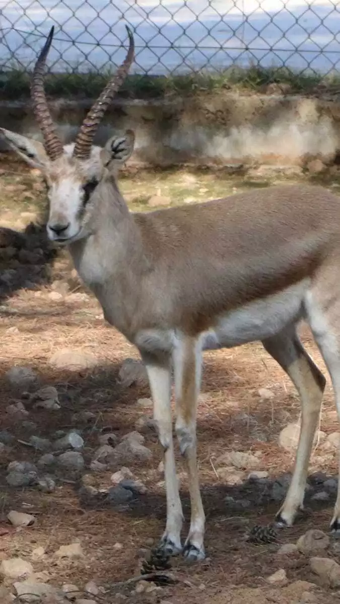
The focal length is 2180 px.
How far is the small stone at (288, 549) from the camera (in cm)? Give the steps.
Endpoints: (277, 550), (297, 550)
Physical size: about 8.0 cm
Apparent size = 297 - 277 = 20 px
Depth = focal length * physical size / apparent size = 2180 * 8.0 / 20 = 872.0 cm
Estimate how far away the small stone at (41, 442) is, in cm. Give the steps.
Endpoints: (29, 440), (51, 446)
Physical size: about 11.7 cm
Apparent size = sqrt((51 - 29)^2 + (446 - 440)^2) = 23 px
Depth = focal length * physical size / apparent size = 2180 * 11.7 / 23 = 1109.0 cm
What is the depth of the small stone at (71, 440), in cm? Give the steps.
Endpoints: (54, 442), (84, 442)
Physical size: about 15.2 cm
Apparent size = 84 - 54 = 30 px
Depth = focal length * physical size / apparent size = 2180 * 15.2 / 30 = 1104.5 cm
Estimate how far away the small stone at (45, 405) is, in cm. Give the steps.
Endpoints: (34, 404), (60, 407)
Physical size: about 14.7 cm
Apparent size = sqrt((60 - 34)^2 + (407 - 404)^2) = 26 px
Depth = focal length * physical size / apparent size = 2180 * 14.7 / 26 = 1232.5 cm
